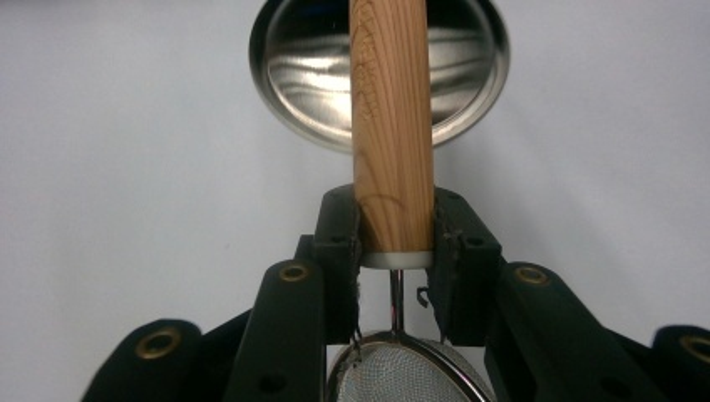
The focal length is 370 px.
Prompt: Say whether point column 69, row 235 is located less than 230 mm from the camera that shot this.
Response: yes

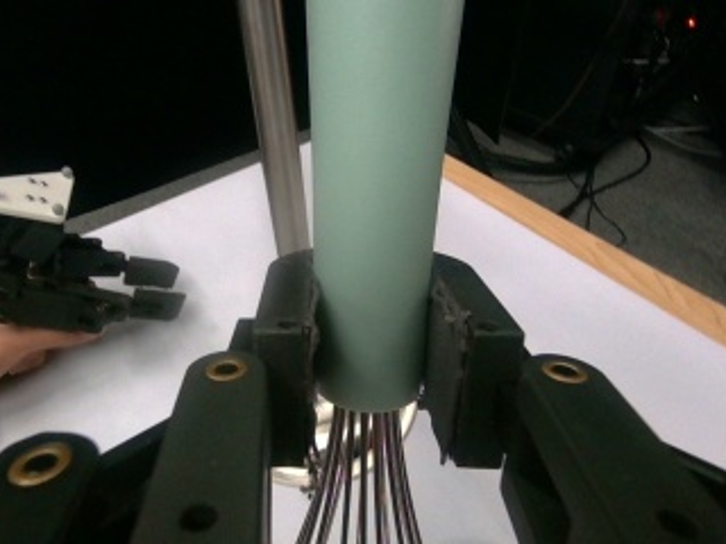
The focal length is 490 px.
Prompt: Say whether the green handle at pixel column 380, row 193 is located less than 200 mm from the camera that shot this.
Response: yes

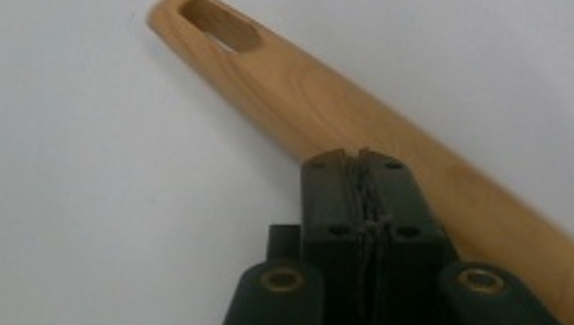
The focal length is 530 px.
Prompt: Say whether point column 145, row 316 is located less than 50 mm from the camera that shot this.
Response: no

